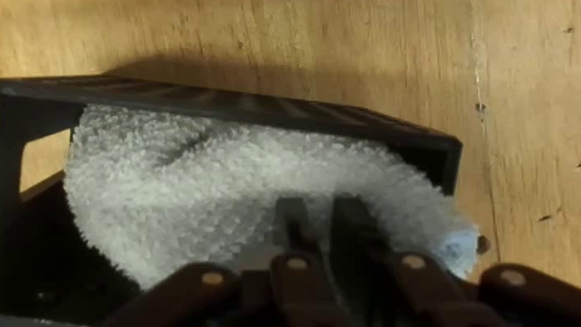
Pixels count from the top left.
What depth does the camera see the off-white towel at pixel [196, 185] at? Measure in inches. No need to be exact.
Approximately 7 inches
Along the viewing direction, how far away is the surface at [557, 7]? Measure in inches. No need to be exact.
Approximately 12 inches
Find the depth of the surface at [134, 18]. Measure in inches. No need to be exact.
Approximately 11 inches
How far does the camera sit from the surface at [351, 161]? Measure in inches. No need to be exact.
Approximately 7 inches
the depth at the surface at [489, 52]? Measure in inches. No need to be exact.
Approximately 12 inches
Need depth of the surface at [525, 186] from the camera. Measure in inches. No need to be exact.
Approximately 12 inches
